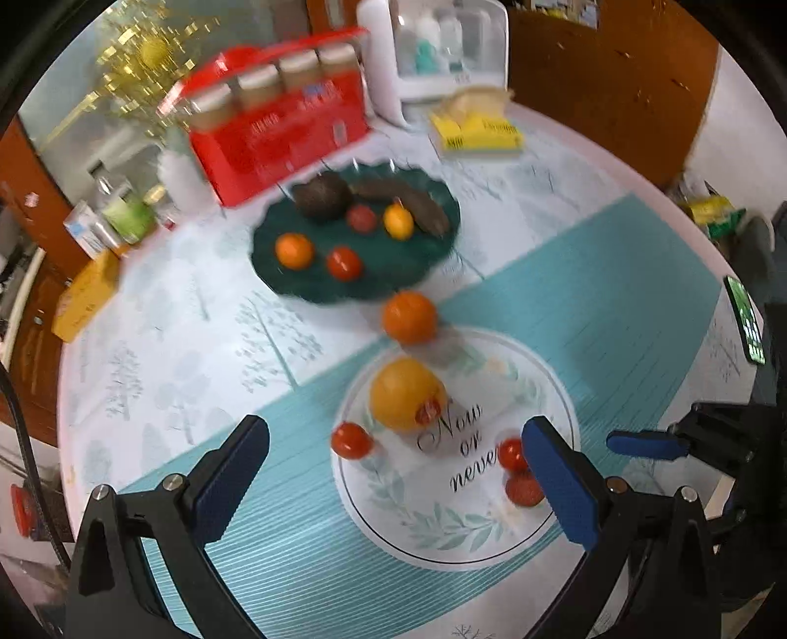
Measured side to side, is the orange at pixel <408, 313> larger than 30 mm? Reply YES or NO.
YES

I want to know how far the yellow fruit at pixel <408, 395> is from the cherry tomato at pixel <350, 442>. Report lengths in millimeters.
around 57 mm

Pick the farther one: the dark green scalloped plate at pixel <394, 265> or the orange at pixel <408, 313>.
the dark green scalloped plate

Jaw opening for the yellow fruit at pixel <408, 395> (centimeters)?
around 5.1 cm

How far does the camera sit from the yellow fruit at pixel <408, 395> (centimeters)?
around 19.7 cm

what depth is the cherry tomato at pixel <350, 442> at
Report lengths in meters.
around 0.208 m

